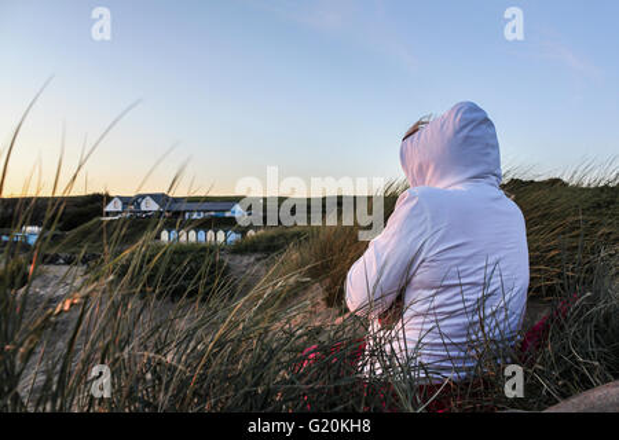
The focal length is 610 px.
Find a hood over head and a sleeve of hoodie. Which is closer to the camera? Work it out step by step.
Hood over head: at (453, 150), depth: about 176.2 cm
Sleeve of hoodie: at (388, 259), depth: about 148.8 cm
Comparison: 148.8 < 176.2
Closer: sleeve of hoodie
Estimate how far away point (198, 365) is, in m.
1.244
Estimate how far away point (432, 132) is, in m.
1.831
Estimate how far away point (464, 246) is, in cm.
151.3
